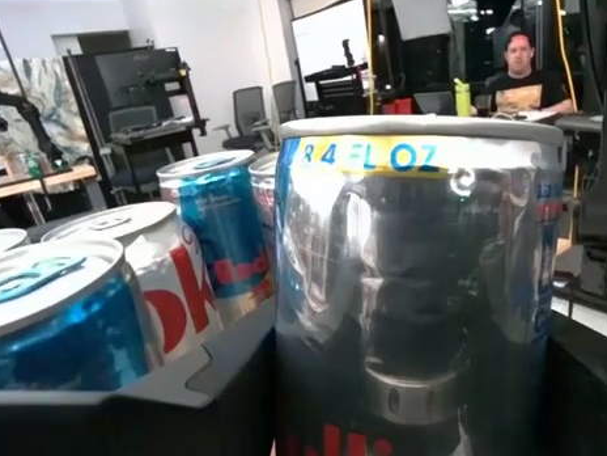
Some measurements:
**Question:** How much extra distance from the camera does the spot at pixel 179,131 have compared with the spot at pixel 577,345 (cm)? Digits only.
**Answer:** 329.9

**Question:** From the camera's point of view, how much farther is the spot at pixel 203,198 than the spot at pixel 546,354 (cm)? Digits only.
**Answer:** 14.5

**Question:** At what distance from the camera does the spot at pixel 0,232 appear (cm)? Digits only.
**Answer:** 16.5

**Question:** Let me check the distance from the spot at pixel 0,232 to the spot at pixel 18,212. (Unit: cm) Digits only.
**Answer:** 337.0

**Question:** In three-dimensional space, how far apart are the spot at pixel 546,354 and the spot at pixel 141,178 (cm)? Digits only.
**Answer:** 358.0

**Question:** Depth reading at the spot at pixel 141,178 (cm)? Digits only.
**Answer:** 339.5

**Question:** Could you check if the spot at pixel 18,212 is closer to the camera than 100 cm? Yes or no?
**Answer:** no

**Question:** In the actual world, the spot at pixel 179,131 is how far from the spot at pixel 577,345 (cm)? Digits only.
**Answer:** 352.5

